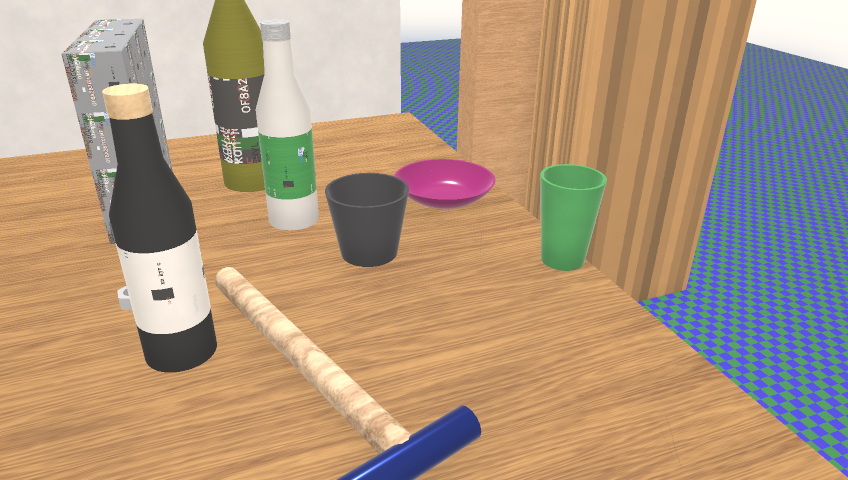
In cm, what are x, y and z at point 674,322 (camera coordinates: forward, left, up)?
(196.0, -75.7, -24.9)

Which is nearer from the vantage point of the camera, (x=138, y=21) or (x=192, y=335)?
(x=192, y=335)

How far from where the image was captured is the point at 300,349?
53.2cm

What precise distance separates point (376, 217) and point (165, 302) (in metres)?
0.224

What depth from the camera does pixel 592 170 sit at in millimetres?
679

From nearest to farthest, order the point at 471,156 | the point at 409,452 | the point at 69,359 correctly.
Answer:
the point at 409,452, the point at 69,359, the point at 471,156

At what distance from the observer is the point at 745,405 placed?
51.4 centimetres

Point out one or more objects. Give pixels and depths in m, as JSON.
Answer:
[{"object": "bowl", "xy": [446, 182], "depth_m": 0.876}, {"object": "bottle", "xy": [285, 135], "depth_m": 0.708}]

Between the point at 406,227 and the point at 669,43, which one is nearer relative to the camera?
the point at 406,227

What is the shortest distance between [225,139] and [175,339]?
14.49 inches

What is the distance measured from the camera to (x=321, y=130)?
42.13 inches

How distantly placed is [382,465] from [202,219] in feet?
1.535

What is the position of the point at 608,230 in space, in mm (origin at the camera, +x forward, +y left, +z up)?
(1858, -529, 27)

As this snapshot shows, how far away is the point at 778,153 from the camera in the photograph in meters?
3.207

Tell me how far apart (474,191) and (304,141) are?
0.240 m

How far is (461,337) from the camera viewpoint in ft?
1.927

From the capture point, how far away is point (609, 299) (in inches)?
25.33

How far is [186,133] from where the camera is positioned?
1.108 metres
